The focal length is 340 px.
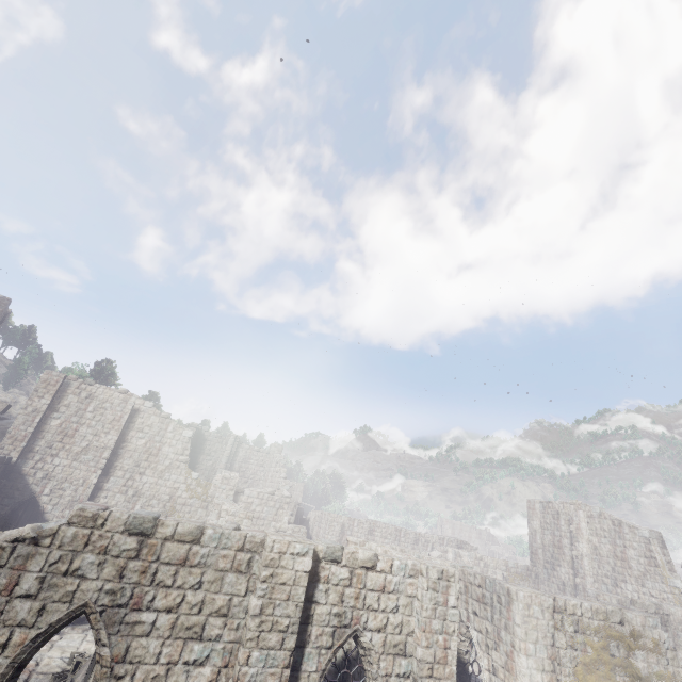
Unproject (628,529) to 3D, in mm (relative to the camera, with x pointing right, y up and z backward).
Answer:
(22555, -14772, -26781)

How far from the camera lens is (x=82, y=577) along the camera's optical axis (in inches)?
304

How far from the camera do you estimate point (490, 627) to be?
1245 centimetres

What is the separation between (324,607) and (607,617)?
35.1 ft

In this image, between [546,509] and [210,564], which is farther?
[546,509]

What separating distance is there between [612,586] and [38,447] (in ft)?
144

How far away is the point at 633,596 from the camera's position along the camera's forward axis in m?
25.2

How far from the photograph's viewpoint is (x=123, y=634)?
767 cm

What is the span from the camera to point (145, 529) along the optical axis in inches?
332

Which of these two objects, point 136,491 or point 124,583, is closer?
point 124,583

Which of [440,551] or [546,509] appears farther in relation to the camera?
[546,509]

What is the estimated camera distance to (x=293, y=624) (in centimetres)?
866

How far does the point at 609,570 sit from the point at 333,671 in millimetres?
26556

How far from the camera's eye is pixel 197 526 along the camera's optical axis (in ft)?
29.1

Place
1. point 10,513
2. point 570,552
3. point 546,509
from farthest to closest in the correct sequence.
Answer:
point 546,509
point 570,552
point 10,513

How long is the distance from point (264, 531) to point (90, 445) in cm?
2166

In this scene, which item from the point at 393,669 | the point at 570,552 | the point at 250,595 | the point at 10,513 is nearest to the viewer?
the point at 250,595

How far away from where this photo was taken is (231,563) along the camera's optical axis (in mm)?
8906

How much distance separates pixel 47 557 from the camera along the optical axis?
7.60m

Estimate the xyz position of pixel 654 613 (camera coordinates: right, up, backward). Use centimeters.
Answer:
(1703, -1477, -1850)

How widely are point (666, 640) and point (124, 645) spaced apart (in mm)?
18036

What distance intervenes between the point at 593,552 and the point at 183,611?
34158 mm

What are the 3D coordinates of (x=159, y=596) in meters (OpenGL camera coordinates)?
(-4.33, -6.08, -8.12)
